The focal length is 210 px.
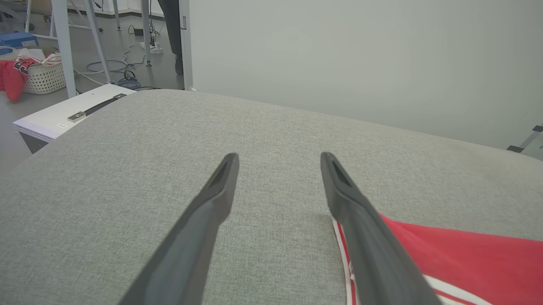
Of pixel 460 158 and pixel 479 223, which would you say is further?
pixel 460 158

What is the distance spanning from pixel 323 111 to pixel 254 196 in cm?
53.0

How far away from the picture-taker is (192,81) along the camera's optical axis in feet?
2.283

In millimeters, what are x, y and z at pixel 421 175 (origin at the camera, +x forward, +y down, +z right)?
(311, 46, 230)

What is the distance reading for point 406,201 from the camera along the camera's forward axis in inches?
10.38

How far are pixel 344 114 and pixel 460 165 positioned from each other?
1.226 feet

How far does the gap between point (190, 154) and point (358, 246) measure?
250 millimetres

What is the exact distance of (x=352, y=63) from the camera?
0.596 meters

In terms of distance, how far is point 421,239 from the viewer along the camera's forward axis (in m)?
0.220

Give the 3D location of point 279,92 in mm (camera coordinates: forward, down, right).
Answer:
(678, -172, 27)

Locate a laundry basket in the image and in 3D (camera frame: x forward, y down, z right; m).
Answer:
[42,76], at (0.900, -0.320, -1.060)

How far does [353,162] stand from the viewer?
12.18 inches

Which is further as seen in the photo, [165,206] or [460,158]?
[460,158]

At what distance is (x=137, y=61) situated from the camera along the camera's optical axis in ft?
4.971

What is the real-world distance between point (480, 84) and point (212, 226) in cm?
84.5

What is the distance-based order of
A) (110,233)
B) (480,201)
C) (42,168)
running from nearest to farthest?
(110,233)
(42,168)
(480,201)

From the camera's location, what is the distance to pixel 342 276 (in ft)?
0.605

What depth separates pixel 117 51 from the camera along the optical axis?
163.0 cm
